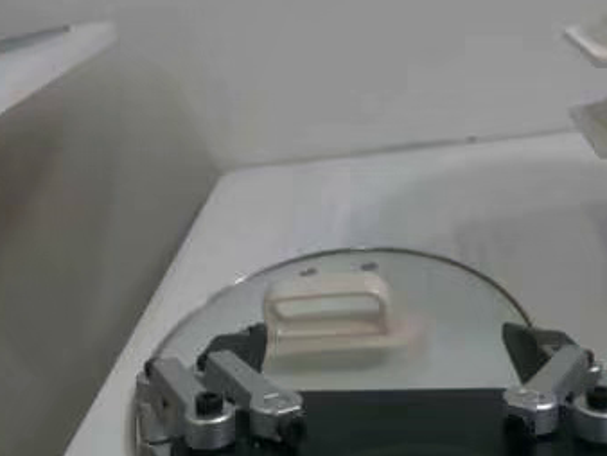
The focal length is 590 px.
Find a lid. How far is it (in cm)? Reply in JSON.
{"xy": [383, 320], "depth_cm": 39.0}
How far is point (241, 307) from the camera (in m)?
0.488
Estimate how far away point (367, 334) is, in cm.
39.6
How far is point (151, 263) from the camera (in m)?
0.822
